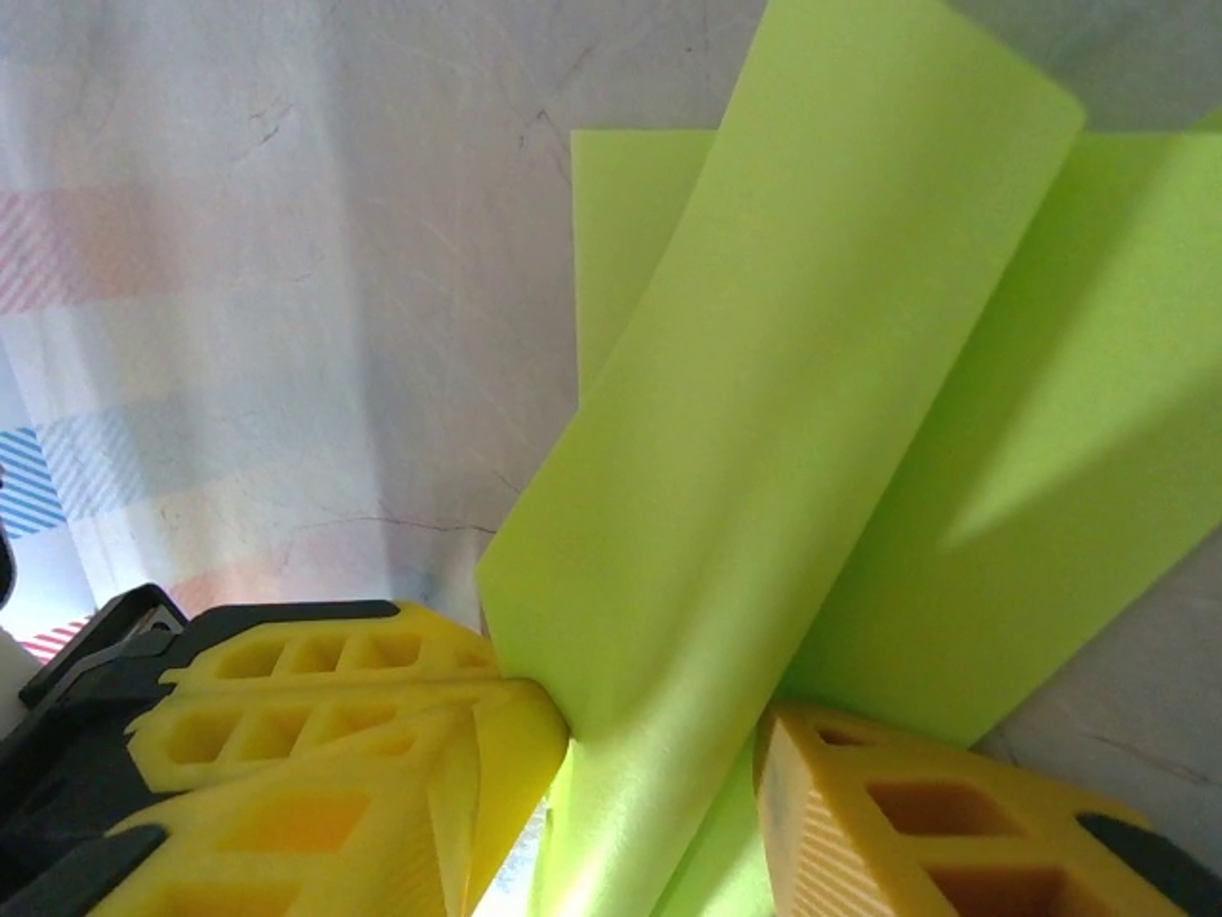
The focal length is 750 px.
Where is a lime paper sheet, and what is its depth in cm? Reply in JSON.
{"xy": [884, 161], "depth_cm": 6.1}
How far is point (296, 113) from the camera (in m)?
0.14
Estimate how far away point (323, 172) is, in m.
0.14
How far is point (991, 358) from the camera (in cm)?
6.4
